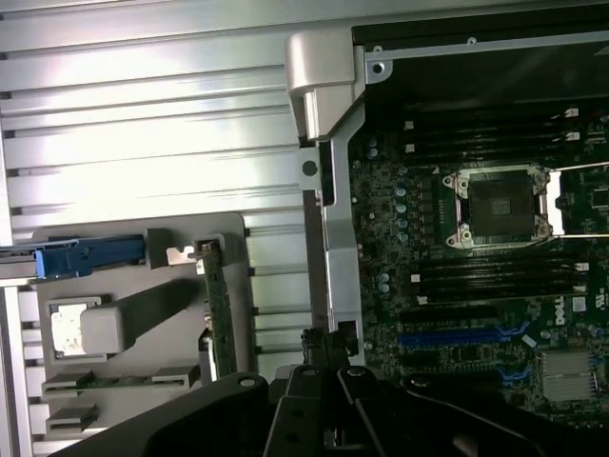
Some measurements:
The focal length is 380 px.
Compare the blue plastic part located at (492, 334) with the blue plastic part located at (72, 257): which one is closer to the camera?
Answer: The blue plastic part located at (72, 257) sits closer.
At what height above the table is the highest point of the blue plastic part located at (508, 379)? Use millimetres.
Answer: Its top is 24 millimeters up.
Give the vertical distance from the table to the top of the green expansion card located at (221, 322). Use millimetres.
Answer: Its top is 77 millimeters up.
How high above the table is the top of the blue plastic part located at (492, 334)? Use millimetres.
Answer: It reaches 21 millimeters.
